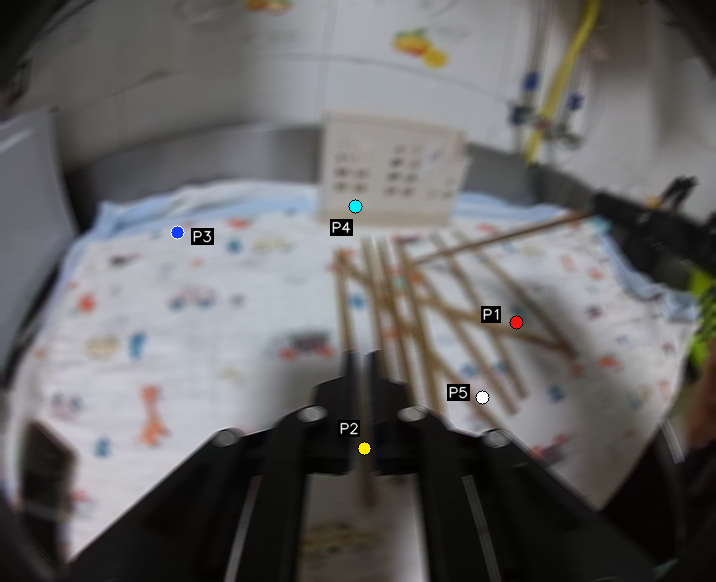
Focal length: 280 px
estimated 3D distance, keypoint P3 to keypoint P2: 33.7 cm
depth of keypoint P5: 19.1 cm
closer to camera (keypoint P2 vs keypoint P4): keypoint P2
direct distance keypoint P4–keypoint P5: 26.0 cm
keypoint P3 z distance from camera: 30.3 cm
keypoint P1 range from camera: 25.6 cm
